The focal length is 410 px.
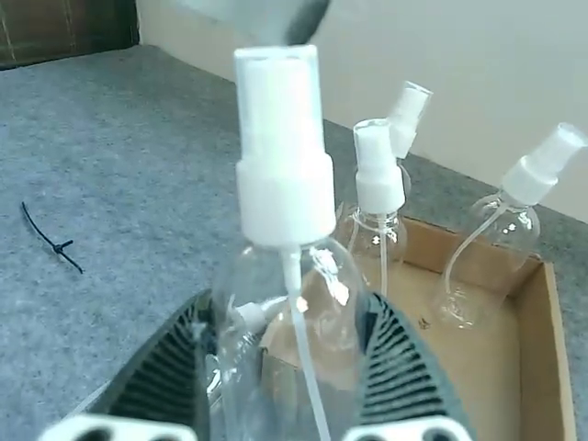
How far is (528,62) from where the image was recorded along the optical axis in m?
0.384

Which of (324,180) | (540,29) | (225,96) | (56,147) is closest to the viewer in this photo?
(324,180)

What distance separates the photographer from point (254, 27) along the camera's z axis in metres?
0.125

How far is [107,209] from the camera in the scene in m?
0.351

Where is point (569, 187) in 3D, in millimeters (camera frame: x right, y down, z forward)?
(261, -33, 409)

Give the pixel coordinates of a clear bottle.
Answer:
(286, 304)

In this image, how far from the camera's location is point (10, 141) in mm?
421

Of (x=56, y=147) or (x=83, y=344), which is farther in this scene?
(x=56, y=147)

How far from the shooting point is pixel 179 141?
456mm

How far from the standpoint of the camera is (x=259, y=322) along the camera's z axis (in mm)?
107

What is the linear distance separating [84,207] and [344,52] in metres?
0.331

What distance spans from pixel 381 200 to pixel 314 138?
109 millimetres

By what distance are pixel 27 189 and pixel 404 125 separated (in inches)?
12.77

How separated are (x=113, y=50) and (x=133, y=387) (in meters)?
0.725

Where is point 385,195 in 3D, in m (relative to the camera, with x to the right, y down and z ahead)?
(0.039, -0.012, 0.198)

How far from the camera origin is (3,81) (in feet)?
1.767

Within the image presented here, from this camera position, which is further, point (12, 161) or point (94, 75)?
point (94, 75)

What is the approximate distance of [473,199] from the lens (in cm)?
42.6

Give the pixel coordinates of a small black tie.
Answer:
(50, 243)
